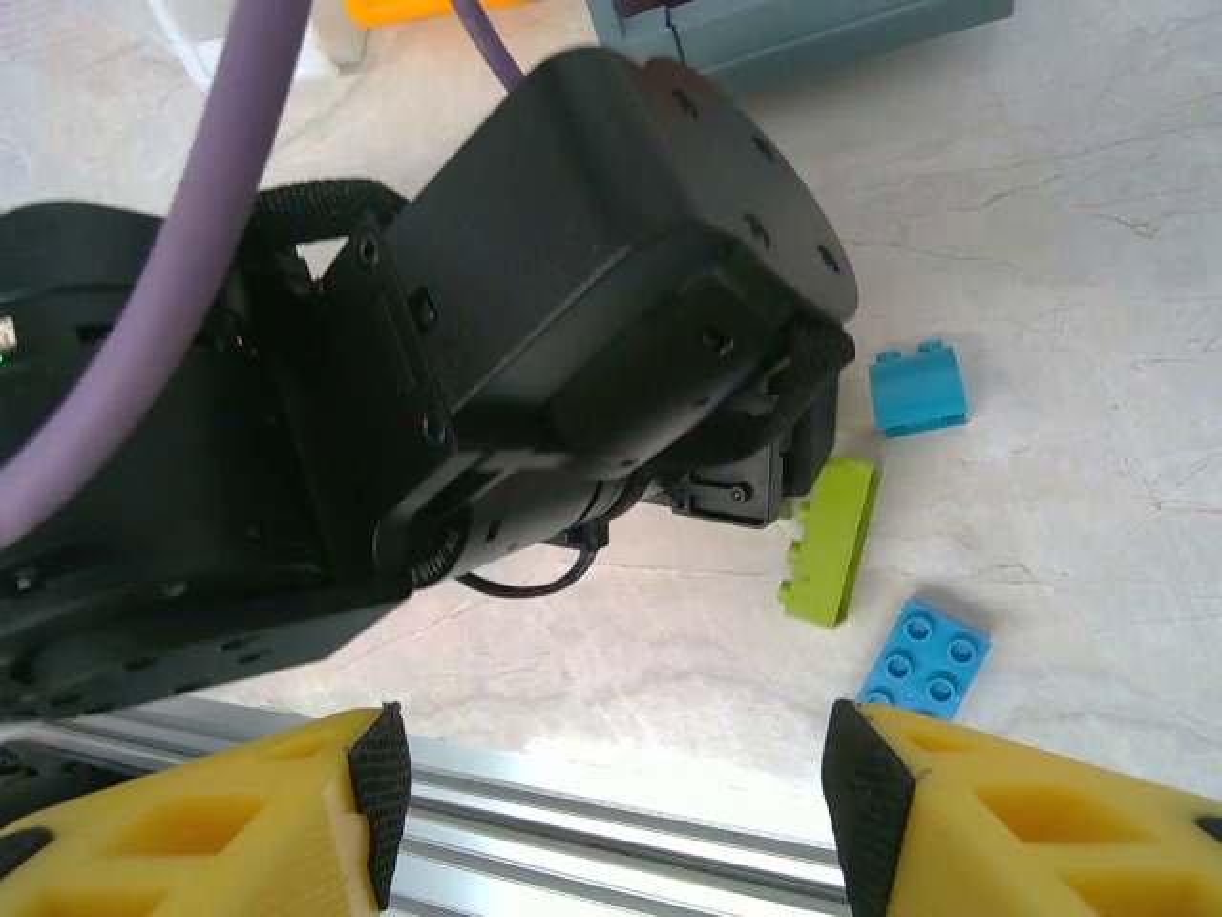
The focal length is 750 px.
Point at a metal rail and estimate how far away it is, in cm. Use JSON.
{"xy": [631, 849], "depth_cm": 33.7}
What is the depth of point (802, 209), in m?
0.141
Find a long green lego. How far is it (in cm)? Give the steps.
Location: (835, 541)
Edges: (810, 622), (845, 458)
Apparent span = √((845 - 810)² + (622 - 458)²) = 168 px
Actual span ≈ 6.4 cm
Distance = focal length · actual span / apparent span = 750 · 6.4 / 168 = 28.6 cm
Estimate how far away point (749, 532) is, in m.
0.327
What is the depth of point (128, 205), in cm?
55.4
